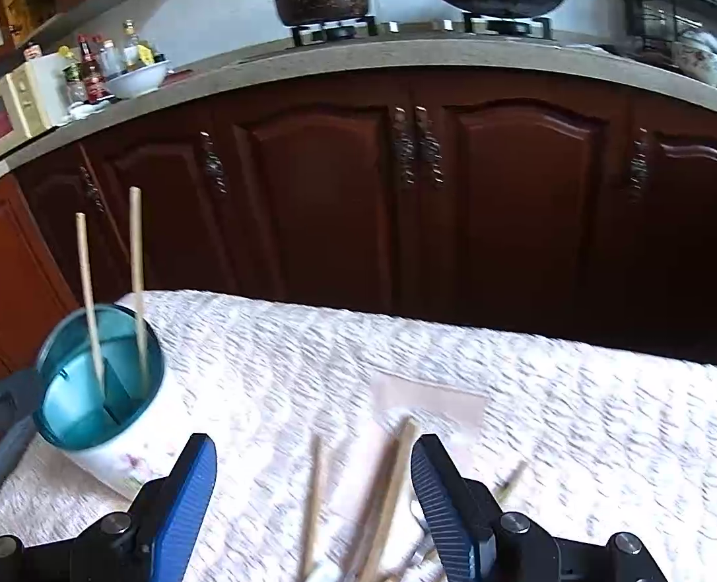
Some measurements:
Question: How far are the pale patterned tablecloth seen at (601, 433) and the surface at (436, 286) from each other?
[1] 29.5 cm [2] 260.7 cm [3] 61.0 cm [4] 126.1 cm
Answer: 3

Question: In terms of distance to the camera, which is greater: the pale patterned tablecloth seen at (601, 433) or the surface at (139, 164)?
[1] the pale patterned tablecloth seen at (601, 433) [2] the surface at (139, 164)
Answer: 2

Question: So how far away from us is the surface at (14, 130) in this picture?
[1] 26.4 cm [2] 13.6 cm [3] 99.5 cm [4] 51.3 cm
Answer: 3

Question: Find the difference in distance from the camera, the surface at (436, 286) versus the surface at (199, 370).
[1] 11.8 cm [2] 48.6 cm [3] 24.0 cm [4] 5.8 cm
Answer: 2

Question: Please determine whether the surface at (70, 483) is closer to the camera than the surface at (646, 473).
[1] Yes [2] No
Answer: 2

Question: Tell me the distance between the surface at (510, 143) and the surface at (646, 473).
[1] 57.2 cm [2] 31.8 cm [3] 102.9 cm [4] 184.9 cm
Answer: 1

Question: what depth is the surface at (510, 143) at
[1] 65.6 cm [2] 98.9 cm [3] 43.5 cm [4] 149.2 cm
Answer: 1

